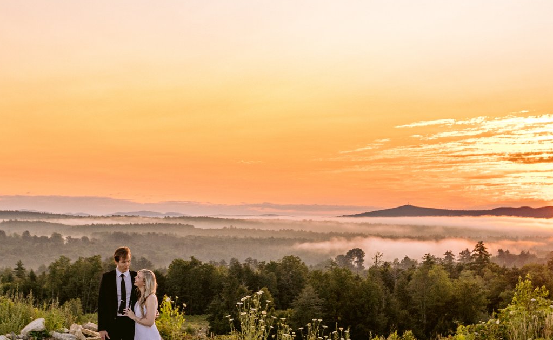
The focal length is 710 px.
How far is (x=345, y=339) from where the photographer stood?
16.6m

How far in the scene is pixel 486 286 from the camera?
139 ft

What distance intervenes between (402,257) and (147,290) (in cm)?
4680

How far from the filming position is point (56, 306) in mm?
17183

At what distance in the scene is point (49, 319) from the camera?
1450 cm

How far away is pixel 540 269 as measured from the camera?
141 ft

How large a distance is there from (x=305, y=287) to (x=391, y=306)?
5569 mm

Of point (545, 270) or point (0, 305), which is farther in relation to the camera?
point (545, 270)

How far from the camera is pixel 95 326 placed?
1534cm

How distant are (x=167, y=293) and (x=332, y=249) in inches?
657

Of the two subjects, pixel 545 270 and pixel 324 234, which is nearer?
pixel 545 270

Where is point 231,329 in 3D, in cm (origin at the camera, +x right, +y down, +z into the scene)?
(-115, 370, 1709)

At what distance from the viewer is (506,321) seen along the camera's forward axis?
14.7 metres

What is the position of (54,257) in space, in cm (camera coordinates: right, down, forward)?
(-1505, 595, 4699)

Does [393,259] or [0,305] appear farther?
[393,259]

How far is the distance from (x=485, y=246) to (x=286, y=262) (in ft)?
46.5

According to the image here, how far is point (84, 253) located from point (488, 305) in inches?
958

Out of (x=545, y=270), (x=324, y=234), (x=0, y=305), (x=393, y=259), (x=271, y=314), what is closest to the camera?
(x=0, y=305)

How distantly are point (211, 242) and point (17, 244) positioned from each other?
17.2 m

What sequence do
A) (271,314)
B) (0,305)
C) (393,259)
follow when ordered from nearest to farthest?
(0,305) < (271,314) < (393,259)

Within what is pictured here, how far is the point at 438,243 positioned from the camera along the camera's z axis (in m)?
56.2

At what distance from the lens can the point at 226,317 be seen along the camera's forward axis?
19.9 metres

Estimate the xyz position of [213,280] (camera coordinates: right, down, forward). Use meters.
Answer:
(-3.91, 6.51, 42.89)
